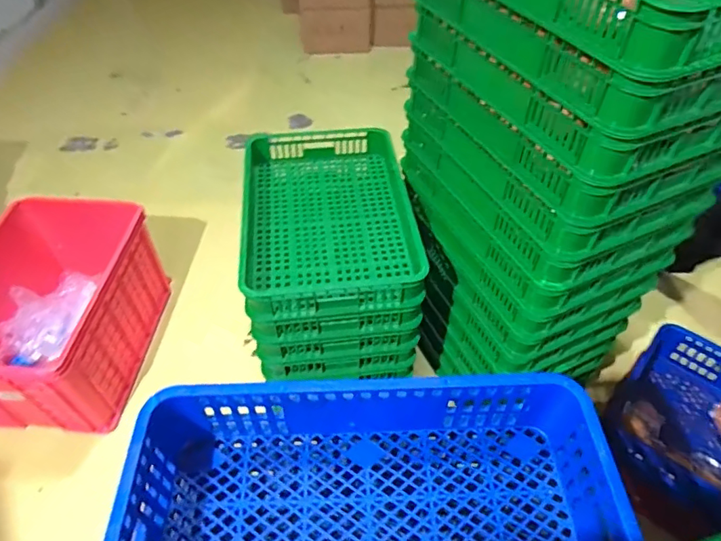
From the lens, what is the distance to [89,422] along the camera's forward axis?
146.7cm

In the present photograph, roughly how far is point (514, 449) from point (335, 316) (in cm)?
50.0

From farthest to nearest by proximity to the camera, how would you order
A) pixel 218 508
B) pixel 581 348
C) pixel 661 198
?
pixel 581 348 > pixel 661 198 > pixel 218 508

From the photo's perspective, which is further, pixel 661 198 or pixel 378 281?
pixel 378 281

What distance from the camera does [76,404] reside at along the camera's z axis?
1.400 metres

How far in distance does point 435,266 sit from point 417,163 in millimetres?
275

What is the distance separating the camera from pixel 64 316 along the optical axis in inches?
65.24

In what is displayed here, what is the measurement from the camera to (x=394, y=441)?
0.789 meters

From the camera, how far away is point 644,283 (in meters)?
1.164

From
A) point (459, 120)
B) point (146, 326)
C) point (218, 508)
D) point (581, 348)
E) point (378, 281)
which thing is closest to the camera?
point (218, 508)

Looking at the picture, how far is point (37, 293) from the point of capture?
5.233ft

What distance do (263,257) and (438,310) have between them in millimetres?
533

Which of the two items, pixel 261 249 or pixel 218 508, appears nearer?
pixel 218 508

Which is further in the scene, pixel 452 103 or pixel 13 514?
pixel 13 514

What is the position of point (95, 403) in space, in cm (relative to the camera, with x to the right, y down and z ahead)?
(-76.0, 37.9, 143.6)

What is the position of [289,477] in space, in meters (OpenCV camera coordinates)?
(-0.108, 0.312, 0.757)

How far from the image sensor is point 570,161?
0.802m

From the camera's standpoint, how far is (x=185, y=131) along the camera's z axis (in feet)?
8.488

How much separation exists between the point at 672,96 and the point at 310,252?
0.819 metres

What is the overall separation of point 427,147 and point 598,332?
638 mm

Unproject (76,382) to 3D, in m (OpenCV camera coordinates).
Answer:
(-0.754, 0.296, 1.334)

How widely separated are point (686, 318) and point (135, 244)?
1.908 meters

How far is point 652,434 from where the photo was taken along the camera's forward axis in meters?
1.268
